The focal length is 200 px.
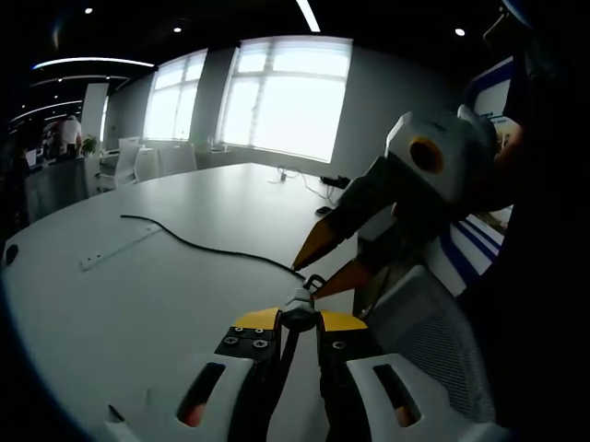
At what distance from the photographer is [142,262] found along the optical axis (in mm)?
346

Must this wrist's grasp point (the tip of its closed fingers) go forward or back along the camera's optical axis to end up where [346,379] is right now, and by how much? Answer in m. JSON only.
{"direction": "back", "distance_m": 0.066}

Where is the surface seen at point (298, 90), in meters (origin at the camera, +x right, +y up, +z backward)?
(0.002, 1.770, -2.184)

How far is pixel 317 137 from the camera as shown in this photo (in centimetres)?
230.4

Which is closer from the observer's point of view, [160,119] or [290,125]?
[290,125]

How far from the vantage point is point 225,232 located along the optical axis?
0.570 metres

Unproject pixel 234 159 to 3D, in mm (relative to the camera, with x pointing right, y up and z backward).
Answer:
(-952, 944, -2712)

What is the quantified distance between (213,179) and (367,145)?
1.695 m

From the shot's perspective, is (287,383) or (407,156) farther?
(287,383)

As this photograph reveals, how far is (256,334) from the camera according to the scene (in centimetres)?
8.0

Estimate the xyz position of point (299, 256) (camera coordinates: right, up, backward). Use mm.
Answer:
(1, -29, -166)

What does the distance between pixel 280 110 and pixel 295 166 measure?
2.795 feet

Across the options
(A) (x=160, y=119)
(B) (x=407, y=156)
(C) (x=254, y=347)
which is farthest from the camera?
(A) (x=160, y=119)

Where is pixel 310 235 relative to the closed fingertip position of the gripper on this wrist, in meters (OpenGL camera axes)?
(0.007, 0.048, -0.051)

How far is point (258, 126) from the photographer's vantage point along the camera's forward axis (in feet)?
8.317

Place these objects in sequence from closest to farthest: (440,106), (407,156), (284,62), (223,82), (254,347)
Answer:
(254,347) → (407,156) → (440,106) → (284,62) → (223,82)

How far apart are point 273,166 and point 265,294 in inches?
92.79

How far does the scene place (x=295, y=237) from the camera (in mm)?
633

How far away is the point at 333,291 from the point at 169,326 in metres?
0.285

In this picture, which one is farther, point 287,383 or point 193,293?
point 193,293

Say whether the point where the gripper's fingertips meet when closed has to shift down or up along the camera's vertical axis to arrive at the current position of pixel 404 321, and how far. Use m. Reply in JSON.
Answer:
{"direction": "down", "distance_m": 0.105}

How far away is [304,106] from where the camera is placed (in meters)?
2.228

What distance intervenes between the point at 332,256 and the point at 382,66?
2.399 meters

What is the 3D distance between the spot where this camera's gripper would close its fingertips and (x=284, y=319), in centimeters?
1.6

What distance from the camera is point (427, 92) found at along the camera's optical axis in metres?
1.507

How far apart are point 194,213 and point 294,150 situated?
2.069 meters

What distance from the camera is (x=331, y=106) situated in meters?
2.113
